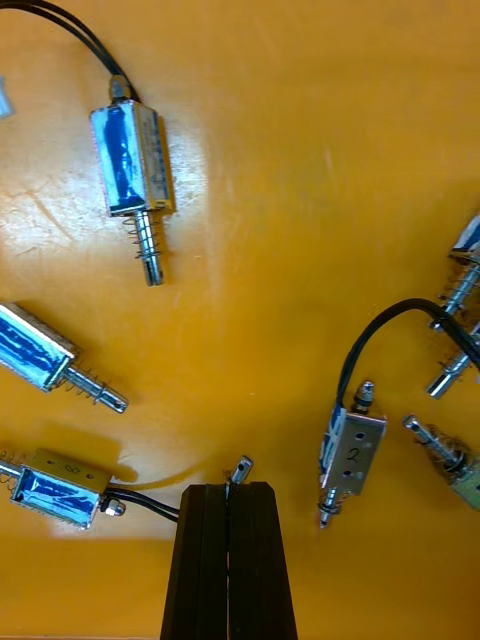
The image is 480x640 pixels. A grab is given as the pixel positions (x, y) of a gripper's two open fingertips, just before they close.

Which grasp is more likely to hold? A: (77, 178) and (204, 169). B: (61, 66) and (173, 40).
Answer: A

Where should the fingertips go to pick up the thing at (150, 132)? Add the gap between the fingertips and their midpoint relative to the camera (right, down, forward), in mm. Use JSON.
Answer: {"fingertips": [[74, 175], [202, 151]], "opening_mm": 41, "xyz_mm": [-29, -46, 122]}

